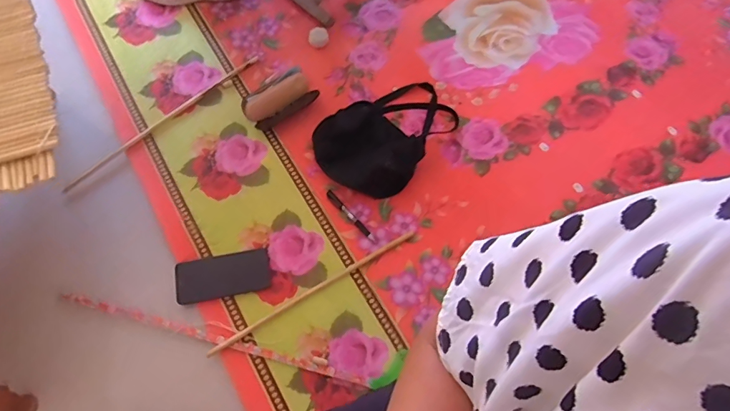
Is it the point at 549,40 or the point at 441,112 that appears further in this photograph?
the point at 549,40

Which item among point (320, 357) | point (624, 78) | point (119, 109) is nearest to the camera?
point (320, 357)

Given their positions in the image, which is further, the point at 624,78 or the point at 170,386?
the point at 624,78

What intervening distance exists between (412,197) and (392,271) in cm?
16.6

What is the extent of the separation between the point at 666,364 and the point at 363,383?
66.1 cm

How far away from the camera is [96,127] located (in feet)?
3.260

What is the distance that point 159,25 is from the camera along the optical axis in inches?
42.46

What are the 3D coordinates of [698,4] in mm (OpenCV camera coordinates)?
(886, -533, 1203)

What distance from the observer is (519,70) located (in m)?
1.083

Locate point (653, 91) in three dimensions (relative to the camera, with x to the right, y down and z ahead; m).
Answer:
(0.685, -0.272, 1.078)

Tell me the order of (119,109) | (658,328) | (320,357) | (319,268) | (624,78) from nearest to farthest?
(658,328) < (320,357) < (319,268) < (119,109) < (624,78)

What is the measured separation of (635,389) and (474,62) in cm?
101.0

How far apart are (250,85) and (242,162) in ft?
0.665

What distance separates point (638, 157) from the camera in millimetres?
989

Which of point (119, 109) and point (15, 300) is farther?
point (119, 109)

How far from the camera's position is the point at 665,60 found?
44.13 inches

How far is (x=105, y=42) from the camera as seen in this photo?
3.458 ft

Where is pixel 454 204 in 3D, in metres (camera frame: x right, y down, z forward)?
(0.183, -0.002, 0.930)

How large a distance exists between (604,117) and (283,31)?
77.6 centimetres

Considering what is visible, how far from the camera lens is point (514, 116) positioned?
1029 millimetres

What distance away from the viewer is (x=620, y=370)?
190 mm

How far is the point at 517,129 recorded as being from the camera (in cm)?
101.7

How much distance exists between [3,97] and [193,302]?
0.426 m
